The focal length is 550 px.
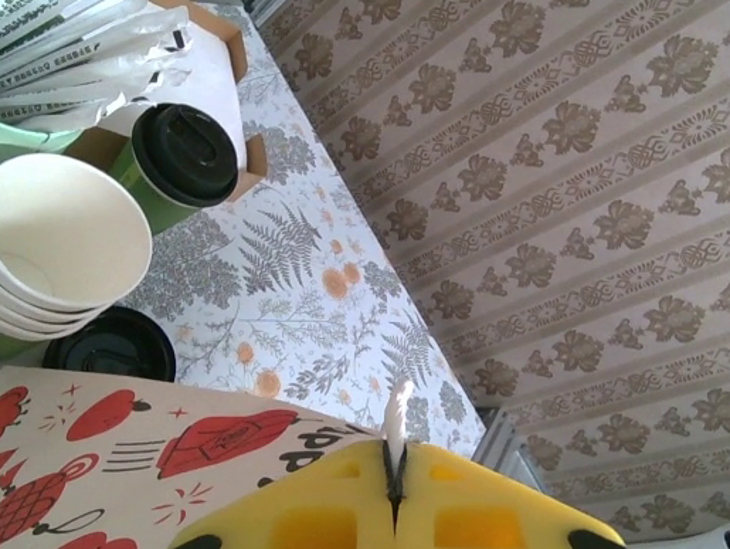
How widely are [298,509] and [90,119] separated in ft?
0.901

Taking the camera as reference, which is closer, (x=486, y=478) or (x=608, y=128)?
(x=486, y=478)

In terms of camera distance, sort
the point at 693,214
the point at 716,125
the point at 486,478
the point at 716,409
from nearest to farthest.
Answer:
the point at 486,478 → the point at 716,125 → the point at 693,214 → the point at 716,409

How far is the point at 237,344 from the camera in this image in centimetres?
54.4

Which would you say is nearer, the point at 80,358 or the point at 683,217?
the point at 80,358

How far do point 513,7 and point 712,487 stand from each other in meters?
0.695

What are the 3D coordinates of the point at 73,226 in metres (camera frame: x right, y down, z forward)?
(-0.173, -0.029, 0.331)

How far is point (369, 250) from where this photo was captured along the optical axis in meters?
0.774

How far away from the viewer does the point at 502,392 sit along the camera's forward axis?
85.9cm

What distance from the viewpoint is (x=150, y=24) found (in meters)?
0.325

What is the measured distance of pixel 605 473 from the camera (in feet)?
2.679

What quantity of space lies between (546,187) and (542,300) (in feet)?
0.526

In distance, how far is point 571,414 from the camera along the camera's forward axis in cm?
81.3

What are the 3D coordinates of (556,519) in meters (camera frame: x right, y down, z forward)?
(0.023, 0.029, 0.065)

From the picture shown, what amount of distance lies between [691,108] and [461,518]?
2.267ft

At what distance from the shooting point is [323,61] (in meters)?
0.824

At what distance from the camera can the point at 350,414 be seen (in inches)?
24.47

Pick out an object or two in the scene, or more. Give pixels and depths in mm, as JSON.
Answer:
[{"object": "coffee", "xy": [182, 156], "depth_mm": 419}]
